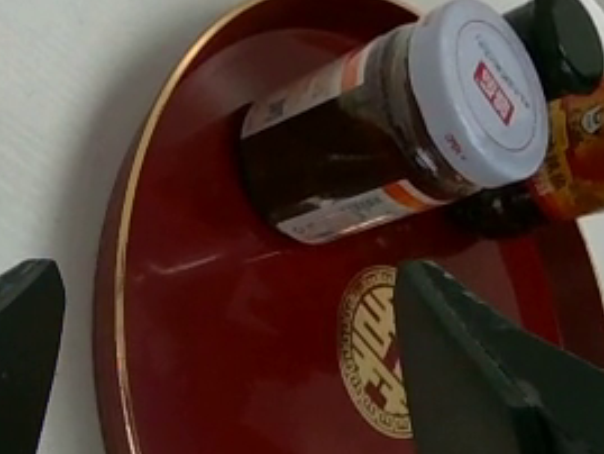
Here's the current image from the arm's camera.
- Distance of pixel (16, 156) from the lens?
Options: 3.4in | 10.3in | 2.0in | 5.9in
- 10.3in
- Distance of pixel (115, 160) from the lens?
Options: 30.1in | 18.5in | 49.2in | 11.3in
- 11.3in
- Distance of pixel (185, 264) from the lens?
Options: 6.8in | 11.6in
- 11.6in
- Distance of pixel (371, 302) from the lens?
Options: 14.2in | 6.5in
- 14.2in
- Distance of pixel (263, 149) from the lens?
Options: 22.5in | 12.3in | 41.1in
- 12.3in
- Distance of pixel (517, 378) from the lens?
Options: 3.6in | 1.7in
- 3.6in
